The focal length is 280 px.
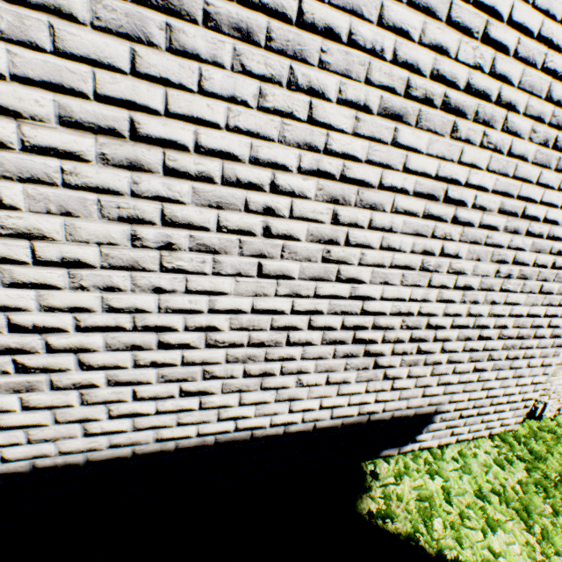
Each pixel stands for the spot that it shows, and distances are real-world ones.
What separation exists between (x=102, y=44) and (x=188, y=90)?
321 mm

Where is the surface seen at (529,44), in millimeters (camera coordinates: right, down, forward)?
(1411, -1341, 1593)

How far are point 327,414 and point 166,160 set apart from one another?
80.6 inches

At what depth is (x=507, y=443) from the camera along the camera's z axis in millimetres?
3166

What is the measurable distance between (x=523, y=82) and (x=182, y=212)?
2.12 meters

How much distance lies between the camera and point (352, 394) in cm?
222

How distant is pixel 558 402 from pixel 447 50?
14.9ft

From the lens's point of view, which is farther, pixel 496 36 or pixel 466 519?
pixel 466 519

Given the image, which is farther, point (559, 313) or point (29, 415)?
point (559, 313)

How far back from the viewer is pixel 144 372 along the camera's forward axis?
160 cm

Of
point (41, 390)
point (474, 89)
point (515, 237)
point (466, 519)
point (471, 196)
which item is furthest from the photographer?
point (466, 519)

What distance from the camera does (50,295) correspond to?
4.31 ft

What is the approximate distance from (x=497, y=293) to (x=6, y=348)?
325cm

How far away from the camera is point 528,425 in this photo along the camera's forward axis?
3.56 m

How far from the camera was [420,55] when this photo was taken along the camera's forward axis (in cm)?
143

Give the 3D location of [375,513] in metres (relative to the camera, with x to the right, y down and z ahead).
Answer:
(0.75, 1.85, 2.24)

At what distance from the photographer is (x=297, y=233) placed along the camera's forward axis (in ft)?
5.18

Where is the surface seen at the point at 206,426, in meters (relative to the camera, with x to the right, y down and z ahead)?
(-0.50, 0.98, 1.89)

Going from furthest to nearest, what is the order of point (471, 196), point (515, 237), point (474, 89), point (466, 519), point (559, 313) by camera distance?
point (559, 313)
point (466, 519)
point (515, 237)
point (471, 196)
point (474, 89)

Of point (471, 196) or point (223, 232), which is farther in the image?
point (471, 196)

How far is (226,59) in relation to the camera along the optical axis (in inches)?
46.9

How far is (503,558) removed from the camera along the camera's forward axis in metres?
2.20

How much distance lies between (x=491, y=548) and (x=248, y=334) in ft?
8.56
